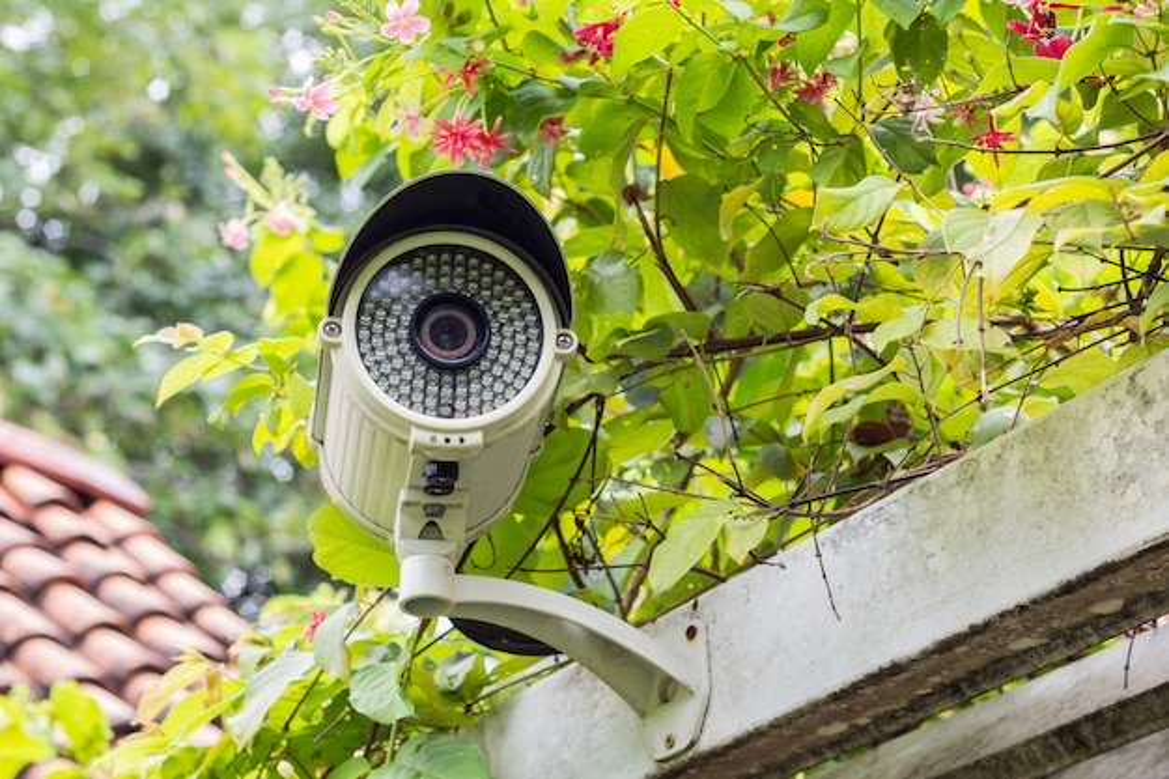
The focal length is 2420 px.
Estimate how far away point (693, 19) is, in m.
1.071
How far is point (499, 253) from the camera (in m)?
0.991
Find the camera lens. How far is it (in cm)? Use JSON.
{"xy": [449, 331], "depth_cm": 96.8}
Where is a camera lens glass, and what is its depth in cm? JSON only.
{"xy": [449, 329], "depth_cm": 96.8}
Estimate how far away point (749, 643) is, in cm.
102.2
